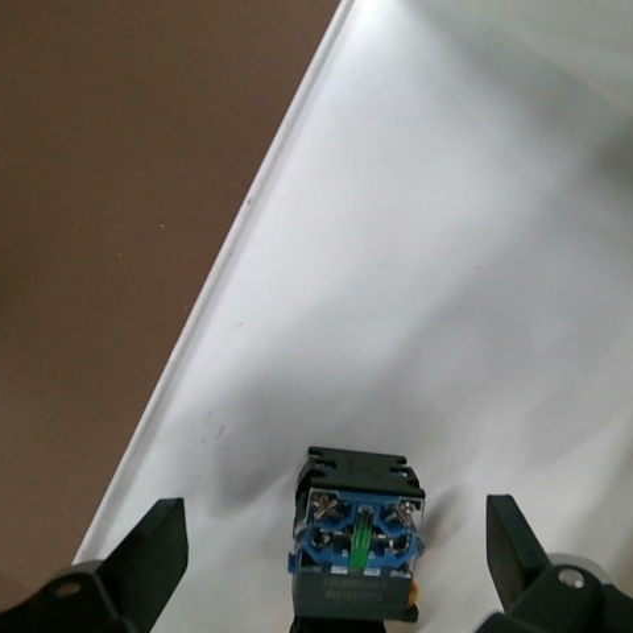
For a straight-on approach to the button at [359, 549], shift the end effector 0.8cm to the right and 0.3cm down.
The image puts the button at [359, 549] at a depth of 14.3cm.
